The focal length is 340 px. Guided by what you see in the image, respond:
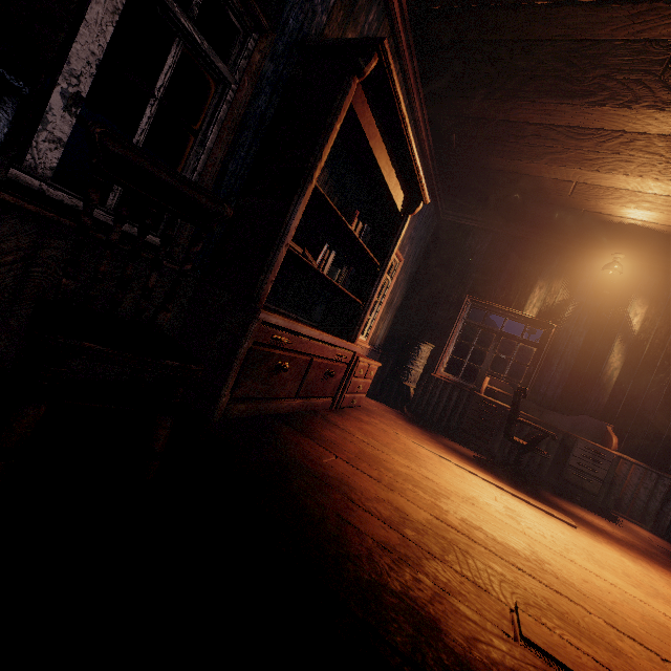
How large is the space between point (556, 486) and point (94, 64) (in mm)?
6801

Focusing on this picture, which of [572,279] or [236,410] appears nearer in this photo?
[236,410]

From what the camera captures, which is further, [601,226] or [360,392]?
[601,226]

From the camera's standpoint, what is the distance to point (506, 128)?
161 inches

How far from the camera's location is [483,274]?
6320 mm

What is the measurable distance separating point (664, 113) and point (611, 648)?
428 centimetres

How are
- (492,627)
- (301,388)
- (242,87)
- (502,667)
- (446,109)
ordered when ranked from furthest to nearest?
(446,109)
(301,388)
(242,87)
(492,627)
(502,667)

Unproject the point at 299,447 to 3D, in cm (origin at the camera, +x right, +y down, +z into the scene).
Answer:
(-26, 79, 237)

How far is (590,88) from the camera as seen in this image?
3.21 metres

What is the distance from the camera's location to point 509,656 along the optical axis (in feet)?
4.08

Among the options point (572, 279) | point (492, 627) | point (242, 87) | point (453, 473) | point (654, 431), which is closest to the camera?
point (492, 627)

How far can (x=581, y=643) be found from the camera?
1.48 metres

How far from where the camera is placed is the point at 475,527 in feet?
7.52

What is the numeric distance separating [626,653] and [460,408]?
180 inches

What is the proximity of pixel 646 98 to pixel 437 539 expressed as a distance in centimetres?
421

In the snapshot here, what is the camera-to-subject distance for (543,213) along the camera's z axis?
17.9ft

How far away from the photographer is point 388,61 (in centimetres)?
223

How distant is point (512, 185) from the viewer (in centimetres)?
509

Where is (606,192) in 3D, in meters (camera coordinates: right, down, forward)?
(3.57, -1.89, 4.42)

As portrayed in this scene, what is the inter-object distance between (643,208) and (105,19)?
5871 millimetres

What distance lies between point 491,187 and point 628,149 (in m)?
1.86

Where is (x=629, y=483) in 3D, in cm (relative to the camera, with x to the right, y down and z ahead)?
(439, 221, 501)

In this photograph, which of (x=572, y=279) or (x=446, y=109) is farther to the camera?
(x=572, y=279)
